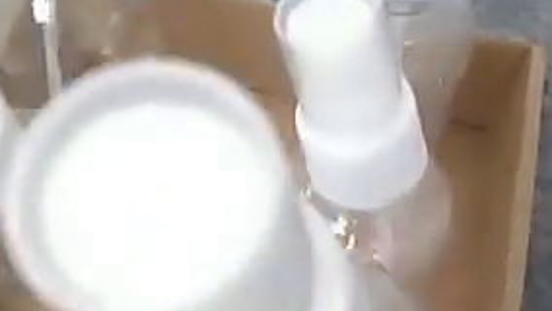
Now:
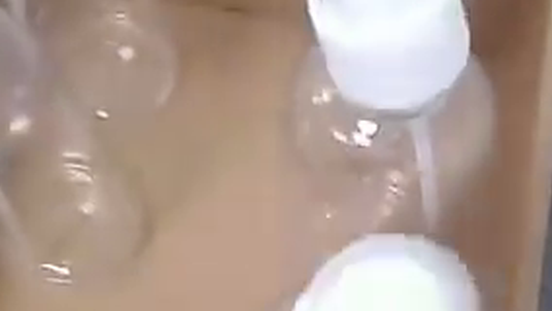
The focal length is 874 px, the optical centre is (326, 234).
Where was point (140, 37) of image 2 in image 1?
moved
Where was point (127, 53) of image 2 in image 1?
moved
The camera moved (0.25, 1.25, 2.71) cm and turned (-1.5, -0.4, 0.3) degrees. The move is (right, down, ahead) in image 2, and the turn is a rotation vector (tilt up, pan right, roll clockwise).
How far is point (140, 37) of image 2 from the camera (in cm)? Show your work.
In image 1: it moved, so can't triangulate
Estimated depth: about 27.5 cm
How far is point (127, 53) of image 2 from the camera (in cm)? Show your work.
In image 1: it moved, so can't triangulate
Estimated depth: about 27.3 cm
